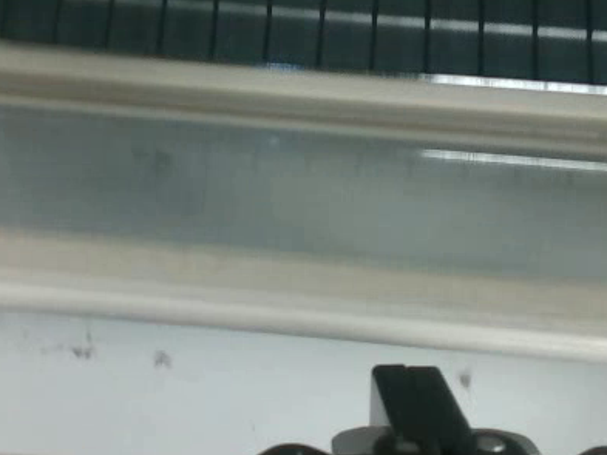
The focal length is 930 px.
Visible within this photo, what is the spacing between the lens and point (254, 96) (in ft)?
1.36

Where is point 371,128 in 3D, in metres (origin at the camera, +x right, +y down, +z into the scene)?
(0.031, -0.046, 0.437)

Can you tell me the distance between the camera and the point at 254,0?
45.2 centimetres

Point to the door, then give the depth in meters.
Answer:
(301,198), 0.441 meters

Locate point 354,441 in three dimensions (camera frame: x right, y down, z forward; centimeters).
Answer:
(0.8, 3.4, 14.8)

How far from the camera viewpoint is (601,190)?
445 millimetres

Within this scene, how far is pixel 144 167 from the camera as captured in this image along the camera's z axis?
44.6cm

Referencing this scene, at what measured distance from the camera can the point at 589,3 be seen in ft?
1.49

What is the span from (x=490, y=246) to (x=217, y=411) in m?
0.14

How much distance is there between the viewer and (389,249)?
0.43 metres

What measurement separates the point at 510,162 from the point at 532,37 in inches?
2.31

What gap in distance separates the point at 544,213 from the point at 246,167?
140 millimetres

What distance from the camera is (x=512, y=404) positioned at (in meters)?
0.41

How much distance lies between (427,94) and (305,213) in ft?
0.25

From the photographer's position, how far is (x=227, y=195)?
0.44 meters
